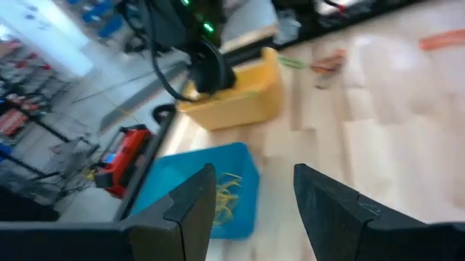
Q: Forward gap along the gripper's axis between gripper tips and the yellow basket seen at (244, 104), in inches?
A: The forward distance from the fingertips along the gripper's pointing direction to the yellow basket seen at (244, 104) is 12.1 in.
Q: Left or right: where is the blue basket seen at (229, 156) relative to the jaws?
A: In this image, the blue basket seen at (229, 156) sits on the gripper's left.
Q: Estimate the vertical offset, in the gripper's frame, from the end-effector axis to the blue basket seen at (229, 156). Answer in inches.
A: In the gripper's own frame, the vertical correction needed to align with the blue basket seen at (229, 156) is 4.3 in down.
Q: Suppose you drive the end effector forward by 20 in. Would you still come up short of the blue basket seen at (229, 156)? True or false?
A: false
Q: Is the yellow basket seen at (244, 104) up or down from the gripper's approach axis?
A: In gripper coordinates, the vertical direction toward the yellow basket seen at (244, 104) is down.
